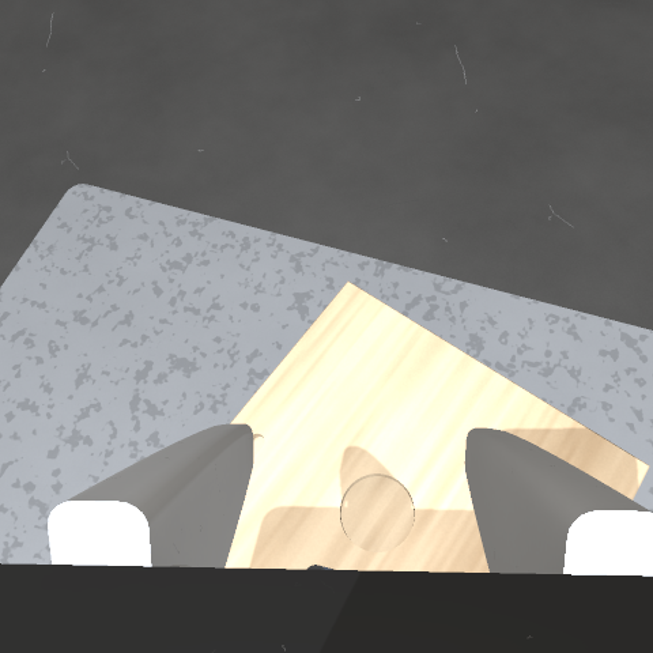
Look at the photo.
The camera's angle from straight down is 26°.
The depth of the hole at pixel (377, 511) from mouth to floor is 5 mm.
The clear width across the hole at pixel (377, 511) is 24 mm.
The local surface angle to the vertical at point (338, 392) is 90°.
